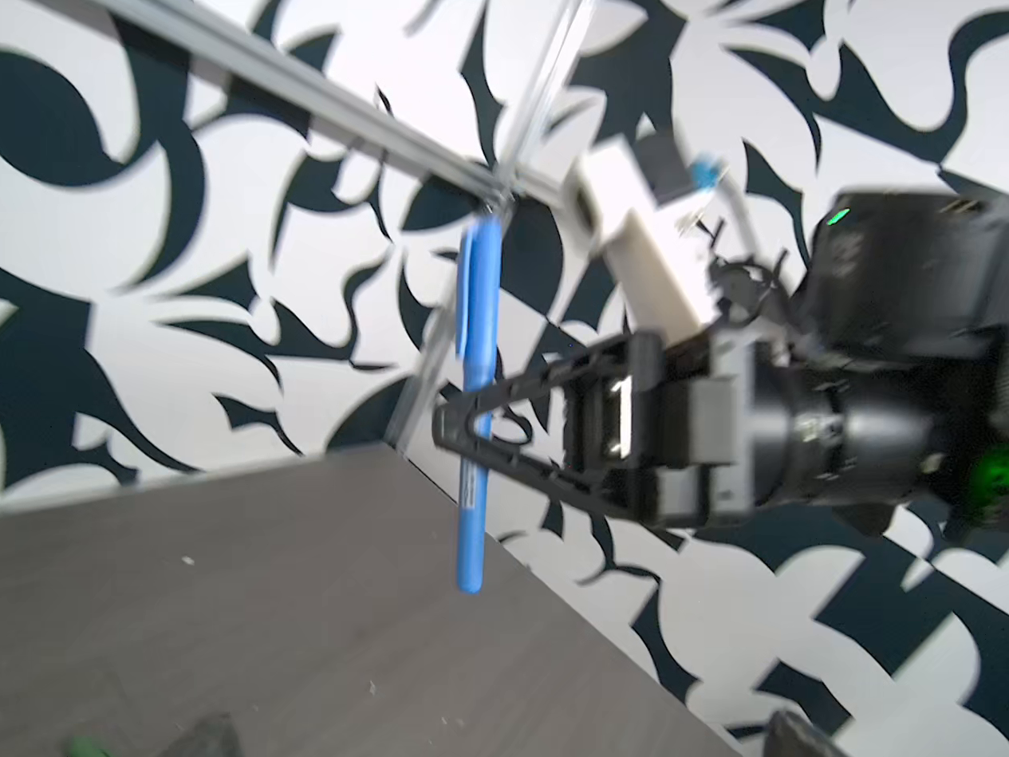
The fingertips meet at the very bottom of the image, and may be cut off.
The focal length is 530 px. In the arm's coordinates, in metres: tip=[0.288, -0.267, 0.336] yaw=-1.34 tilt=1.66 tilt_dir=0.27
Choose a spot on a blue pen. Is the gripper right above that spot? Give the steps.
Blue pen: at (482, 240)
Spot straight below the gripper: below the picture
Offset right in the picture ≈ -0.032 m
Offset up in the picture ≈ 0.148 m
Picture right, in the arm's axes = (cos(yaw), sin(yaw)) = (cos(-1.34), sin(-1.34)) = (0.229, -0.973)
Picture up, in the arm's axes = (-sin(yaw), cos(yaw)) = (0.973, 0.229)
Move = offset right × picture right + offset up × picture up = -0.032 × (0.229, -0.973) + 0.148 × (0.973, 0.229) = (0.137, 0.065) m
Goal = tip + move = (0.288, -0.267) + (0.137, 0.065) = (0.425, -0.202) m
Distance to move = √(0.137² + 0.065²) = 0.152 m
Lined up (within 0.02 m)? 0.152 ≥ 0.02, so no
